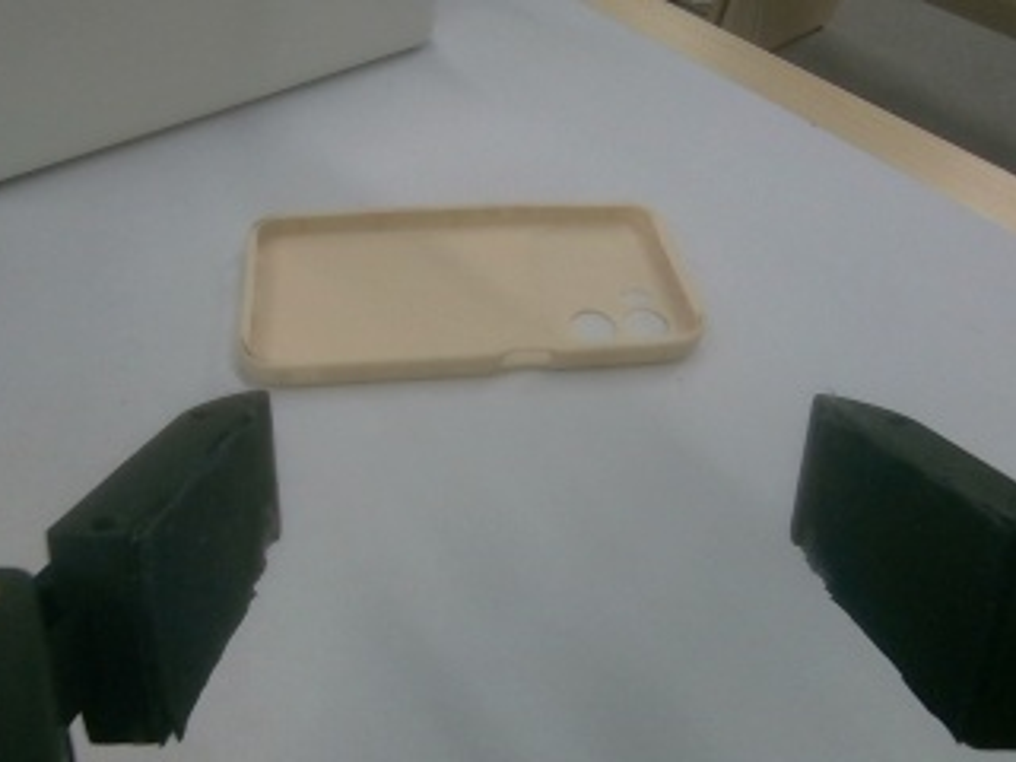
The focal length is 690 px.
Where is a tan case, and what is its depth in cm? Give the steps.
Pixel: (461, 287)
Opposite edges: (240, 304), (681, 280)
Size in the image = √((681 − 240)² + (304 − 280)²) = 442 px
Physical size ≈ 16.9 cm
Depth = focal length × physical size / size in the image = 690 × 16.9 / 442 = 26.4 cm
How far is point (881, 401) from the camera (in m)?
0.251
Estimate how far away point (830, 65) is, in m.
1.853
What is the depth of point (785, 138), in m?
0.355
